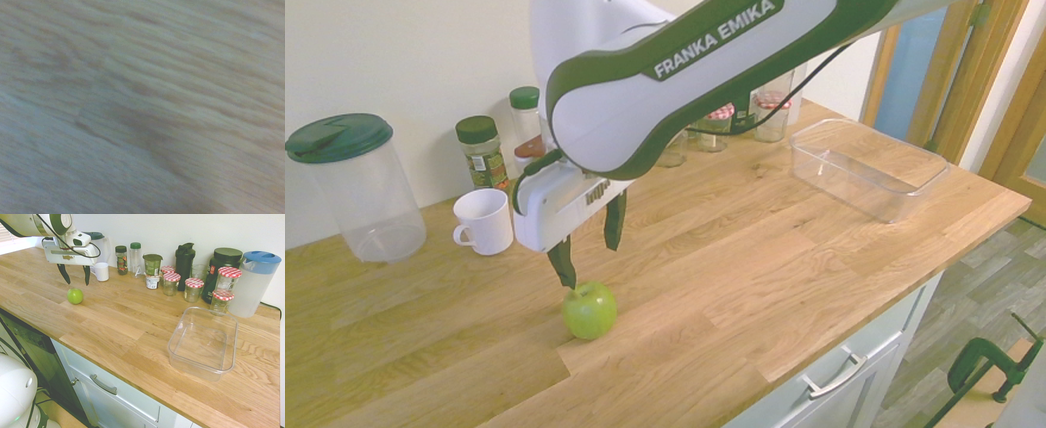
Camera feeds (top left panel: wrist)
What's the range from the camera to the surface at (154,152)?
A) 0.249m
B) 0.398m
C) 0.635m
A)
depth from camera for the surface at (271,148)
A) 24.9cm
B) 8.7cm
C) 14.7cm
A)
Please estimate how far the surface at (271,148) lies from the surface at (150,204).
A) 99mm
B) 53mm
B)
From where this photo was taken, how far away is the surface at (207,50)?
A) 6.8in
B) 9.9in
B)
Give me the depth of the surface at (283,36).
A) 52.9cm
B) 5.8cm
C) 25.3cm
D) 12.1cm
C)
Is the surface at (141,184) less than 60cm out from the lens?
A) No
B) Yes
B)
